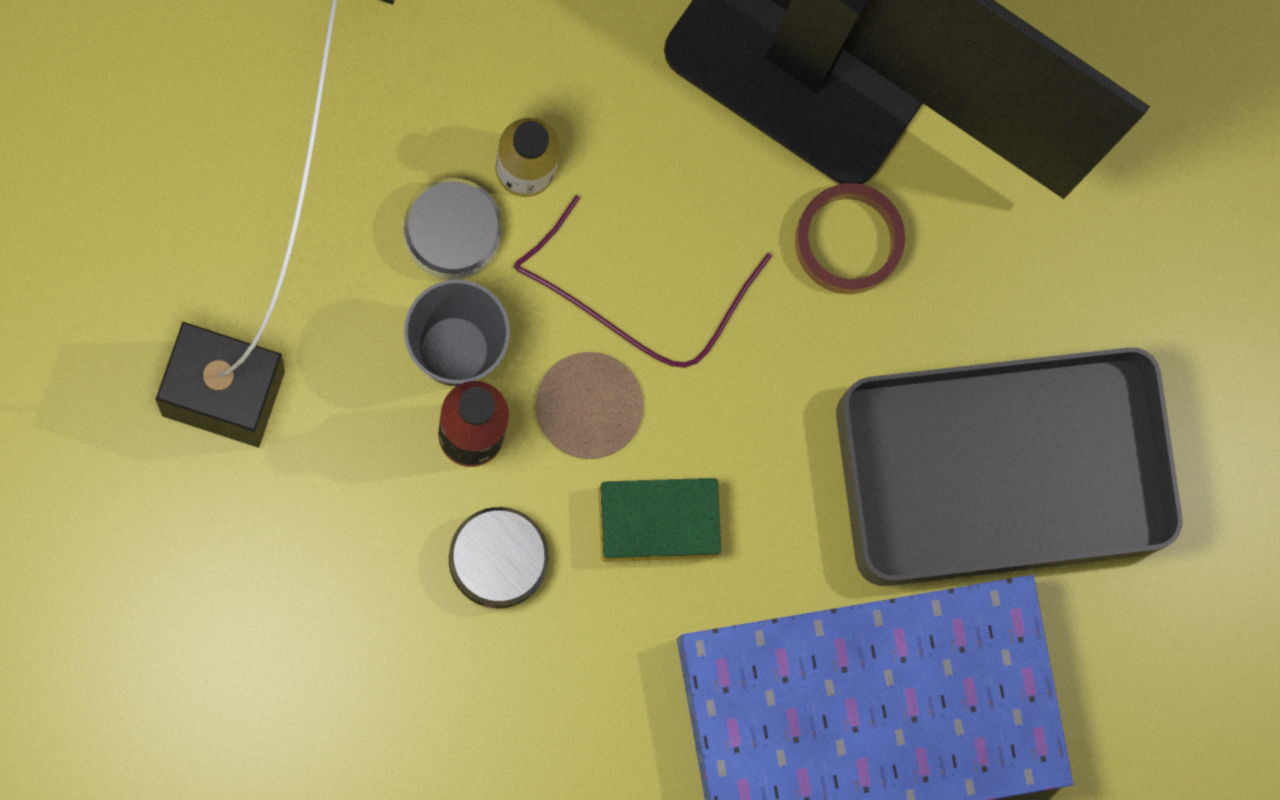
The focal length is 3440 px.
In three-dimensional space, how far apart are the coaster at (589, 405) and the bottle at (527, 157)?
0.23 m

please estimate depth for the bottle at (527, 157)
2.91 m

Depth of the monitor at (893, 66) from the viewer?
2.93 m

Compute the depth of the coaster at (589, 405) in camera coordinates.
2.99 m

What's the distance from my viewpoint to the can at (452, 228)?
2.97 m

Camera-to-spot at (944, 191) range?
3.04 m

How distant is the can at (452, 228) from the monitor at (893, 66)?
0.40 m

